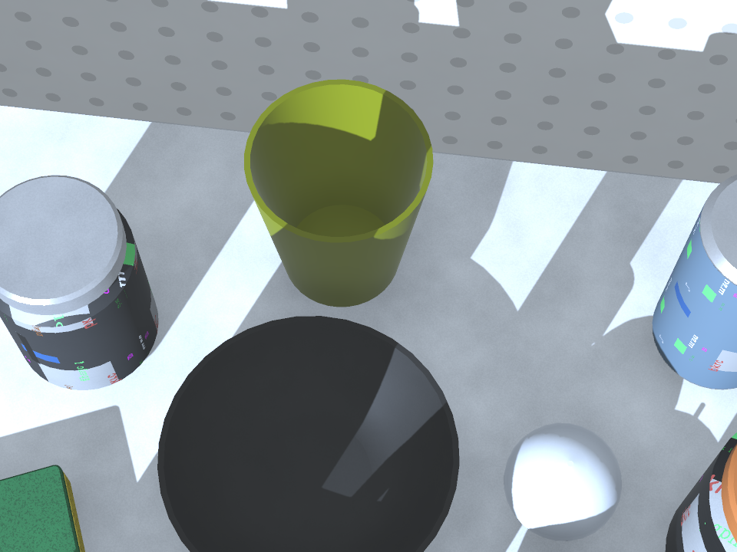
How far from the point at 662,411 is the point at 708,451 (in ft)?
0.100

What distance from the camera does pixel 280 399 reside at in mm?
696

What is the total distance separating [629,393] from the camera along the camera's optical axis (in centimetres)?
70.6

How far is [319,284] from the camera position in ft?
2.279

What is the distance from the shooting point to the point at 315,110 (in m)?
0.680

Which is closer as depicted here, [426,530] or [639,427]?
[426,530]

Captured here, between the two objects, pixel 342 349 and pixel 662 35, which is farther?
pixel 662 35

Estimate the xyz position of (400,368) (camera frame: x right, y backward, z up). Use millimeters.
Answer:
(16, -677, -46)

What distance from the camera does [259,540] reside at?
665mm

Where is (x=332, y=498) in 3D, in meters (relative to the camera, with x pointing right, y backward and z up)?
(-0.018, -0.677, -0.112)

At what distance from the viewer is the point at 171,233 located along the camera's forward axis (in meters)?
0.746

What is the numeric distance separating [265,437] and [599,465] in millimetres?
171

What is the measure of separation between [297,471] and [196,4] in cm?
38.0

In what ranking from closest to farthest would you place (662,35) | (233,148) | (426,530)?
1. (426,530)
2. (233,148)
3. (662,35)

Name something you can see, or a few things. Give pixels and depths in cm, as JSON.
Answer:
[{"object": "ball", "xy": [563, 481], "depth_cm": 62.8}, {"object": "bowl", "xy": [309, 444], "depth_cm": 68.9}]

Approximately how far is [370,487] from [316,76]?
395mm

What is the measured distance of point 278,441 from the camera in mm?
690

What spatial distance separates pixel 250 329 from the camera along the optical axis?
0.677 metres
